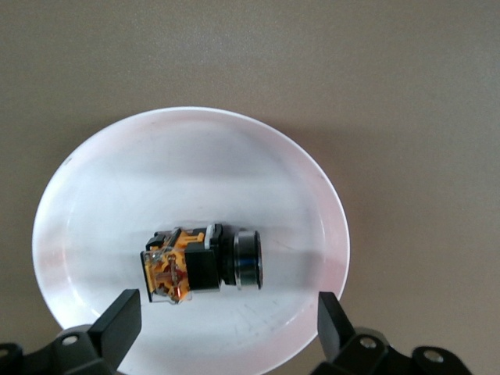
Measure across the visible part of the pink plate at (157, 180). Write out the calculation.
Physical size ≈ 18.2 cm
Opposite edges: (32, 241), (349, 241)
Size in the image = 349 - 32 = 317 px
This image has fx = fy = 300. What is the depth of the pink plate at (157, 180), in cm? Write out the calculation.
Distance from the camera = focal length · physical size / size in the image = 300 · 18.2 / 317 = 17.2 cm
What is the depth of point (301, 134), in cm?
18.1
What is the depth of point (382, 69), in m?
0.173
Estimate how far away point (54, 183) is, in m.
0.158
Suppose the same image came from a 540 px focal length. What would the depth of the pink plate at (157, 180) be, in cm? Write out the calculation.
Distance from the camera = focal length · physical size / size in the image = 540 · 18.2 / 317 = 31.0 cm
